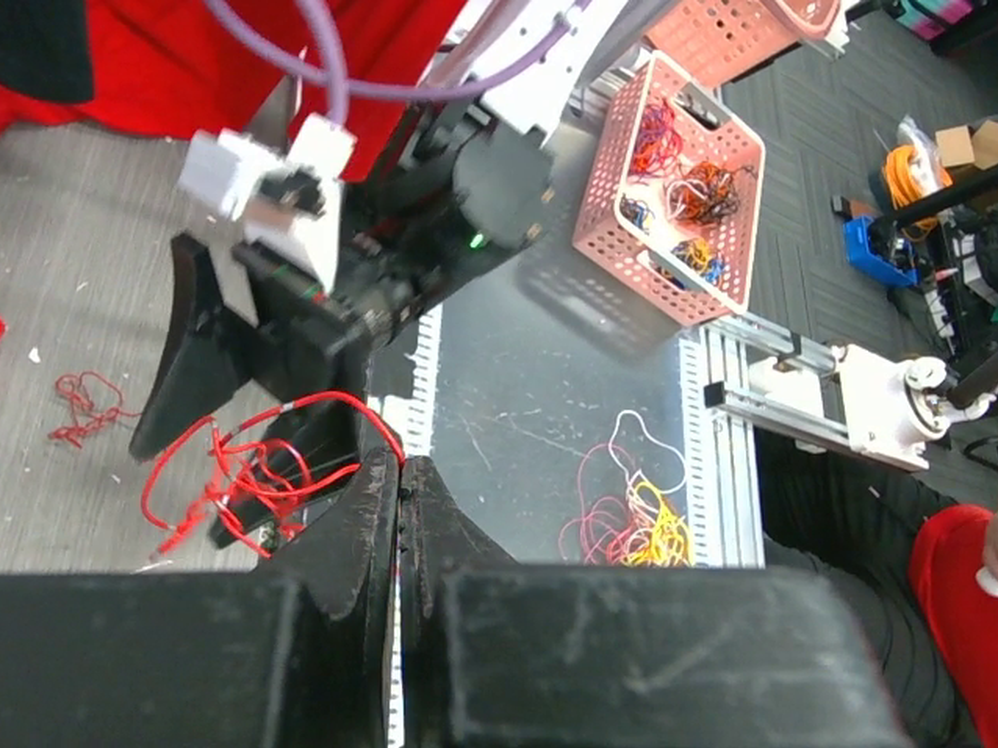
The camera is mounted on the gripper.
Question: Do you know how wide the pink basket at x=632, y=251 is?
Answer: I'd put it at 22.0 cm.

